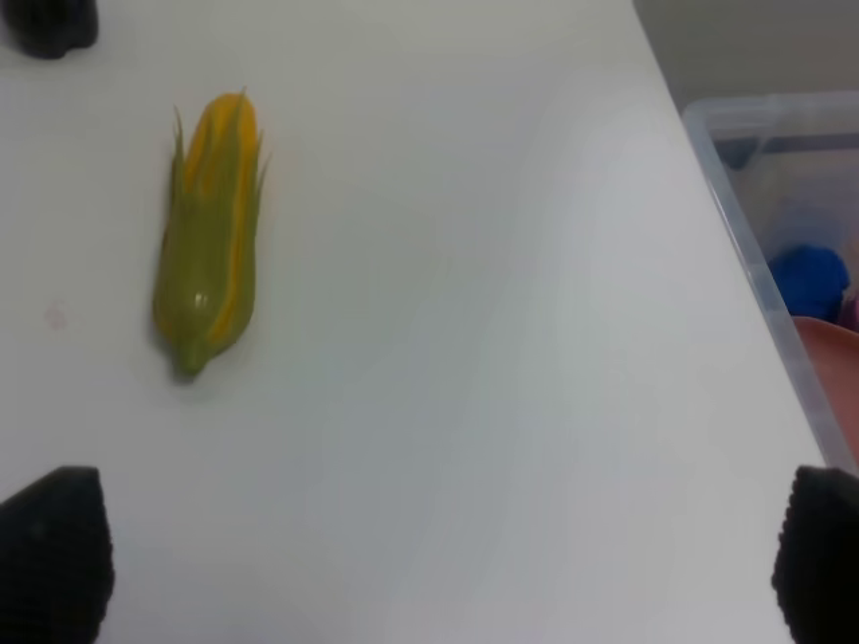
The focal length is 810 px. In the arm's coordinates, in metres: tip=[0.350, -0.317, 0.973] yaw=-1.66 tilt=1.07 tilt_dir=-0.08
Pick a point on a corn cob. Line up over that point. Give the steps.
Corn cob: at (208, 269)
Spot straight below the gripper: below the picture
Error right in the picture ≈ -0.119 m
Error up in the picture ≈ 0.232 m
Picture right, in the arm's axes = (cos(yaw), sin(yaw)) = (cos(-1.66), sin(-1.66)) = (-0.089, -0.996)
Picture up, in the arm's axes = (-sin(yaw), cos(yaw)) = (0.996, -0.089)
Move = error right · picture right + error up · picture up = -0.119 · (-0.089, -0.996) + 0.232 · (0.996, -0.089) = (0.242, 0.098) m
New position = tip + move = (0.350, -0.317) + (0.242, 0.098) = (0.592, -0.219) m
Length of the move = √(0.242² + 0.098²) = 0.261 m
Lined up before moving (within 0.02 m)? 0.261 ≥ 0.02, so no
